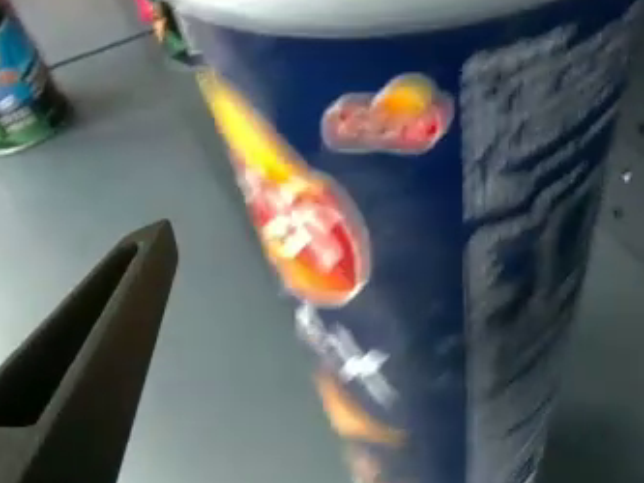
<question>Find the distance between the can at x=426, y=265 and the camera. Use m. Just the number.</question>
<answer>0.094</answer>
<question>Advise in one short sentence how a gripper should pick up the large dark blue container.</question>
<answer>Grip it gently around its sides and keep it upright while lifting.</answer>
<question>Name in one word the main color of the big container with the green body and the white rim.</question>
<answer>Blue</answer>
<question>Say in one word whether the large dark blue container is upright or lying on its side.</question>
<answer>Upright</answer>
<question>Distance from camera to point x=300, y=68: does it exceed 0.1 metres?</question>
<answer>No</answer>
